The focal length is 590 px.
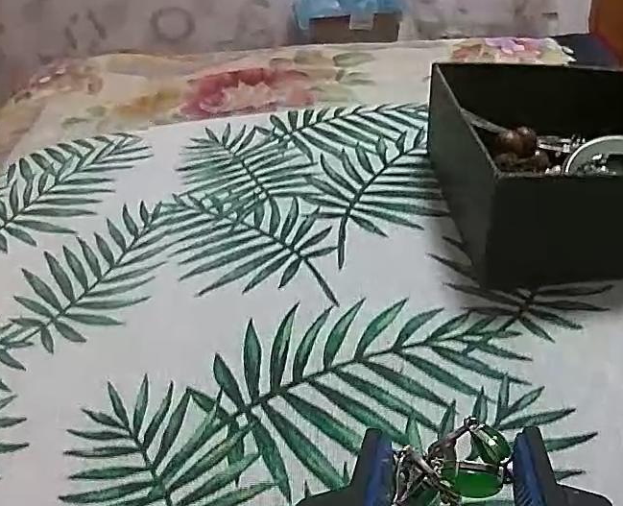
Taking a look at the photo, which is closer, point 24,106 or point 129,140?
point 129,140

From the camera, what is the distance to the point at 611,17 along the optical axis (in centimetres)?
193.8

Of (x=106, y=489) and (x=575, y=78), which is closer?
(x=106, y=489)

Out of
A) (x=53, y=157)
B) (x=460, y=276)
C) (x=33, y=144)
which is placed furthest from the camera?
(x=33, y=144)

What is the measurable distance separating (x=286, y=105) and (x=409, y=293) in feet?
3.093

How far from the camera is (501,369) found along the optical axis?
0.208 m

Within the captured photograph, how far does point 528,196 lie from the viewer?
21.2 cm

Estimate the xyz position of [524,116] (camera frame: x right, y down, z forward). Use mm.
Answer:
(120, -81, 320)

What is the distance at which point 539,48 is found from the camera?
1.377 metres

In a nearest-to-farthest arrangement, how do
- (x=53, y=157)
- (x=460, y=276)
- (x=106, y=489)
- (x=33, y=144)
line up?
1. (x=106, y=489)
2. (x=460, y=276)
3. (x=53, y=157)
4. (x=33, y=144)

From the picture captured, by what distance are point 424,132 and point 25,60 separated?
2.094 m

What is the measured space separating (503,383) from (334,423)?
0.063 m

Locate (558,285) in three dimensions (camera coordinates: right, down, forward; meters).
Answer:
(0.107, 0.014, 0.242)

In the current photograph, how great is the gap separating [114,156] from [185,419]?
0.726ft

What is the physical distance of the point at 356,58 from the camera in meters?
1.316

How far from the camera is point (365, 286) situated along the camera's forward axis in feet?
0.825

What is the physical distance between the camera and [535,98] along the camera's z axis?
0.316 metres

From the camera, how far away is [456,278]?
0.251 metres

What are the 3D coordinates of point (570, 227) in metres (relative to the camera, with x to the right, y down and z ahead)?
(0.103, -0.012, 0.221)

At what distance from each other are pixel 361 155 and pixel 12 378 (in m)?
0.223

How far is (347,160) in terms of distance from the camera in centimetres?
33.8

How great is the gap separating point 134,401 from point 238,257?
89mm

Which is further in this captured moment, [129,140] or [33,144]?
[33,144]
